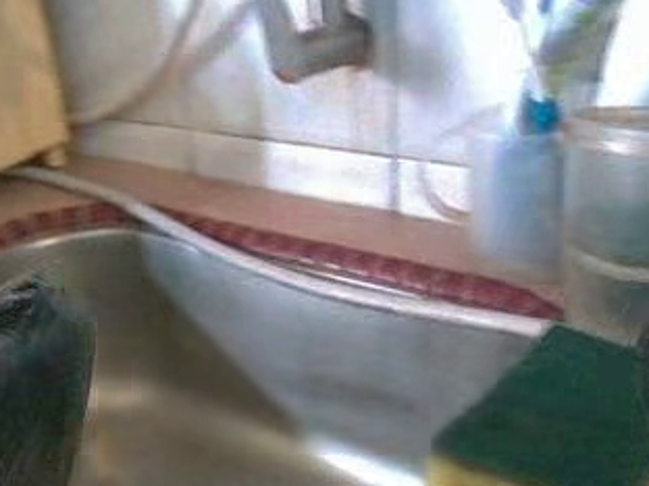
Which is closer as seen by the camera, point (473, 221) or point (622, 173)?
point (622, 173)

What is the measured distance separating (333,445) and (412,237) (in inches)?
5.59

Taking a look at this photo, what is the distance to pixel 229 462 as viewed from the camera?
560mm

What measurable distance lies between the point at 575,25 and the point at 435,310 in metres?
0.148

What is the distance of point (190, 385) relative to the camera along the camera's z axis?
0.594 meters

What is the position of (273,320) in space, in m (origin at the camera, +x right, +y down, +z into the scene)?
(-0.032, 0.049, 0.522)

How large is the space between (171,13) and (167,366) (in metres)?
0.256

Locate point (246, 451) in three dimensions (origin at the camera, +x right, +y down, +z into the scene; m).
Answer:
(-0.053, 0.142, 0.560)

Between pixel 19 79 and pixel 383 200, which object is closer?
pixel 383 200

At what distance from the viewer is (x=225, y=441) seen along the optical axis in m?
0.571

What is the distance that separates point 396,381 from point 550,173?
0.484ft

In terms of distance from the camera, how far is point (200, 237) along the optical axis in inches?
20.95

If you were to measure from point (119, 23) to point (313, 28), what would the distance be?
9.27 inches

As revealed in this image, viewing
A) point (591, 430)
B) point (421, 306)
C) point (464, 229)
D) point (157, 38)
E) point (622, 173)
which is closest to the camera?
point (591, 430)

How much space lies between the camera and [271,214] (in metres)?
0.560

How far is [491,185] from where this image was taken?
1.383 feet

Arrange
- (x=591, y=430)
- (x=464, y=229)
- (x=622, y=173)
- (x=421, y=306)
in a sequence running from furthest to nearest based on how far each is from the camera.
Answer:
(x=464, y=229), (x=421, y=306), (x=622, y=173), (x=591, y=430)

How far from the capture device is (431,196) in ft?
1.714

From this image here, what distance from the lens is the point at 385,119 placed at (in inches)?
20.72

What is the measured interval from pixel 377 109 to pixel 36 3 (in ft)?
0.982

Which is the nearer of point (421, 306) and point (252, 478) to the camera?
point (421, 306)

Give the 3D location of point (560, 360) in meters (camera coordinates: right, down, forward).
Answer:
(0.087, 0.043, 0.309)

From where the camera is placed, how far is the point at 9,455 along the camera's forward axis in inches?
2.87
